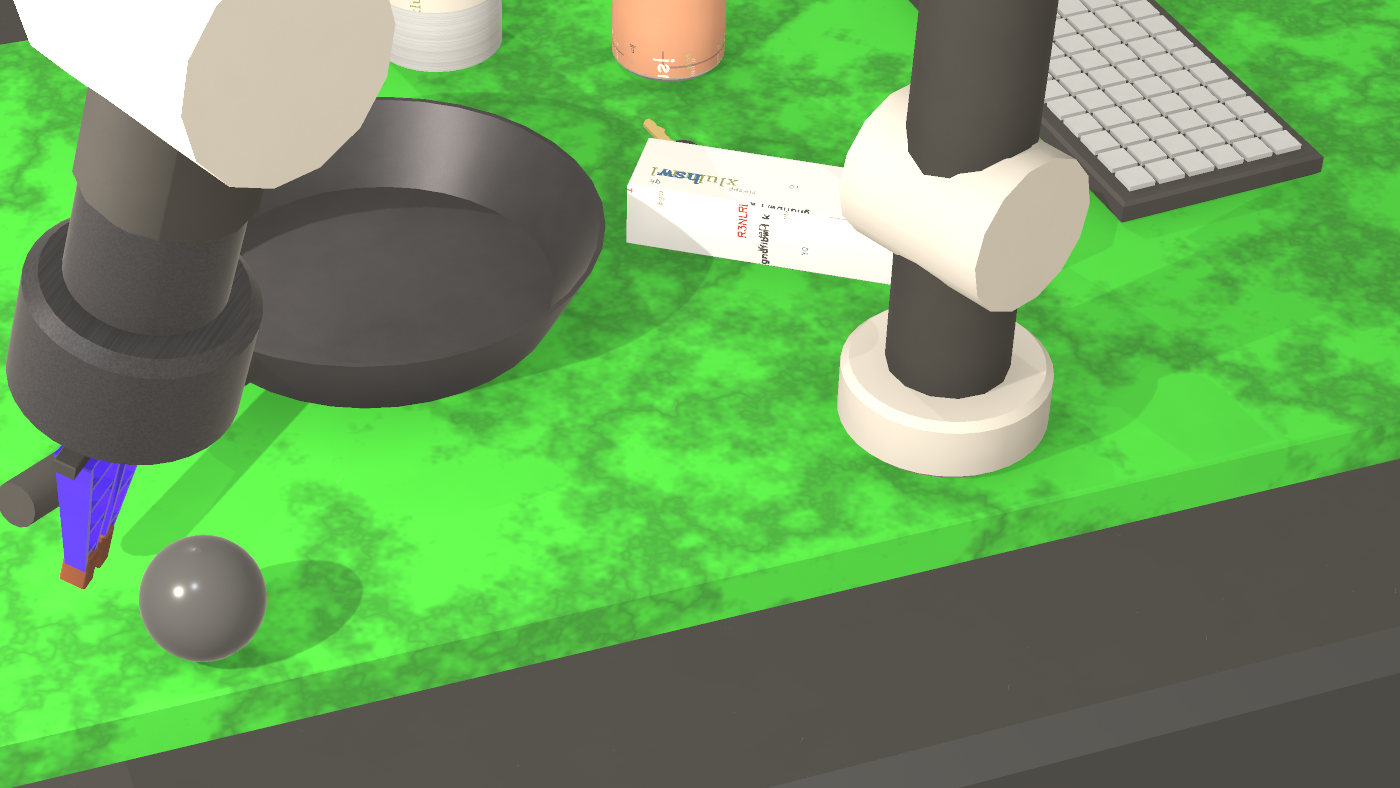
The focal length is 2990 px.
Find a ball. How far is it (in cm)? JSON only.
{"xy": [202, 598], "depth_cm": 131.0}
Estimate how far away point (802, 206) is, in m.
1.574
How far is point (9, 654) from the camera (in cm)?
134.7
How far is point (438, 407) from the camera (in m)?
1.495
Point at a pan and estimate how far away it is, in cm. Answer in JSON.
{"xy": [405, 265], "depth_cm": 158.1}
